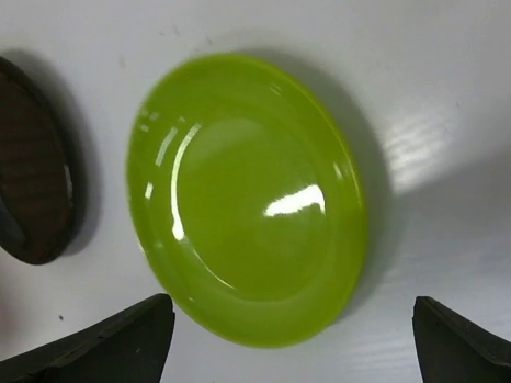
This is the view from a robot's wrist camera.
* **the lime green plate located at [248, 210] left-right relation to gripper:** left
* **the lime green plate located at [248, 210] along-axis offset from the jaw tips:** 8 centimetres
